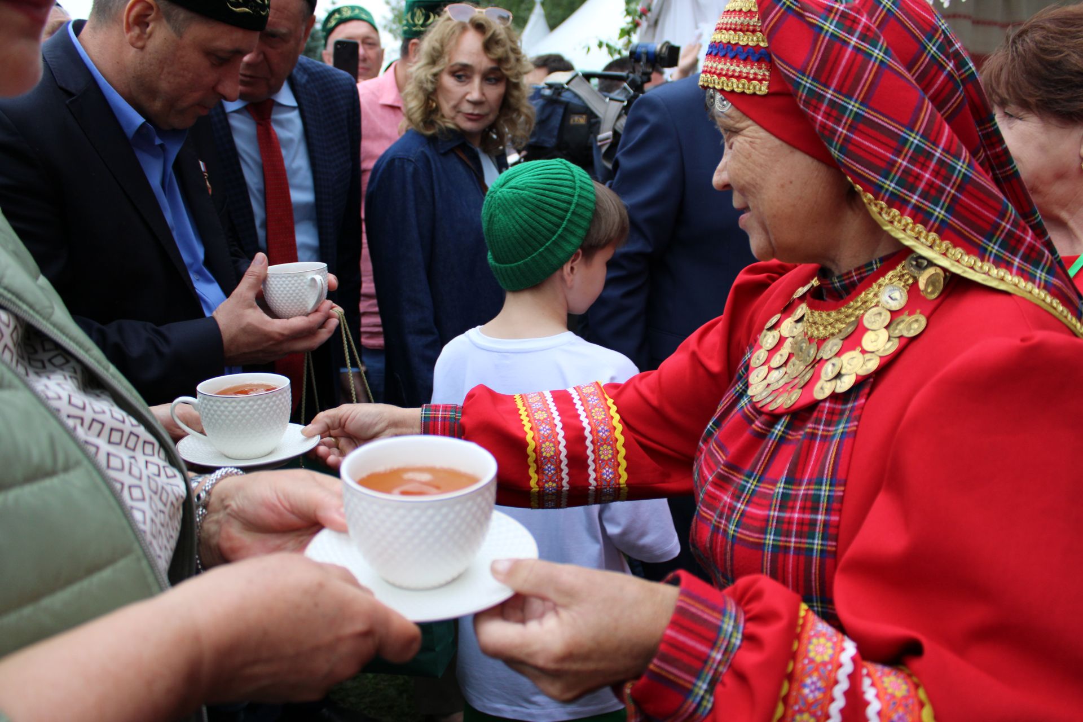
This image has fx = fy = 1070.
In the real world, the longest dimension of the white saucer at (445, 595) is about 0.15 meters.
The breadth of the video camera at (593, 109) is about 0.19 meters.
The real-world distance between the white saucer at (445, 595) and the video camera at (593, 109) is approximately 1.69 meters.
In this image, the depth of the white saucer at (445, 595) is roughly 0.69 meters.
